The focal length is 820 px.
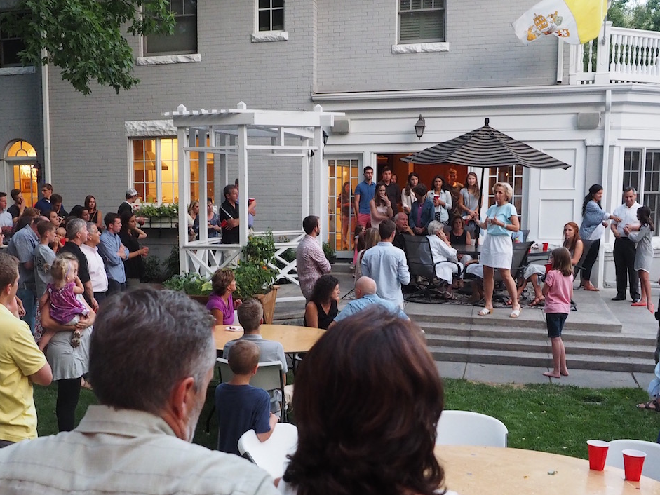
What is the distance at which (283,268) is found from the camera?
42.7 ft

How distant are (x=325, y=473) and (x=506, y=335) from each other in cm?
924

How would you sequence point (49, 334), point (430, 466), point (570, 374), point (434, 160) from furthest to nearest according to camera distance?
point (434, 160) → point (570, 374) → point (49, 334) → point (430, 466)

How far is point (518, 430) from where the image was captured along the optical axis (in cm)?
736

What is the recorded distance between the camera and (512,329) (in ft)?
35.9

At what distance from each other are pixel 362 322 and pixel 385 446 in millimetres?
302

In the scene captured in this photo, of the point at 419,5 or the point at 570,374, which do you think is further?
the point at 419,5

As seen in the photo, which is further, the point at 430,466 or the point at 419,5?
the point at 419,5

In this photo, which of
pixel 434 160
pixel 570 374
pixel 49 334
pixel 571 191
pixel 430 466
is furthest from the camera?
pixel 571 191

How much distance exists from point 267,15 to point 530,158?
21.0 ft

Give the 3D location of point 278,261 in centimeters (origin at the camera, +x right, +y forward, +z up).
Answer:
(-84, 1323, -23)

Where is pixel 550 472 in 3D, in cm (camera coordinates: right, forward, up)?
(105, 404, -109)

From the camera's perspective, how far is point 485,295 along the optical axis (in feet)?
38.6

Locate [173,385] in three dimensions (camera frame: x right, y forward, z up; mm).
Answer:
(-276, 1418, -244)

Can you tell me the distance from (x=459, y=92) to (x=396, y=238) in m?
3.89

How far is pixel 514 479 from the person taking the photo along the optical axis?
394cm

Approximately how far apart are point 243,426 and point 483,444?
1400 millimetres

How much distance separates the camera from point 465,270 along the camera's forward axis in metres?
12.5

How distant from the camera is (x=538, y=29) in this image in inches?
575

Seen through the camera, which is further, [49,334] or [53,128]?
[53,128]

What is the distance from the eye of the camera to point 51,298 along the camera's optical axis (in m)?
6.26

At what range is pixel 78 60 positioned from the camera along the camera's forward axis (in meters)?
12.0

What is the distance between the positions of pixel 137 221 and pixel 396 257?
25.3 ft
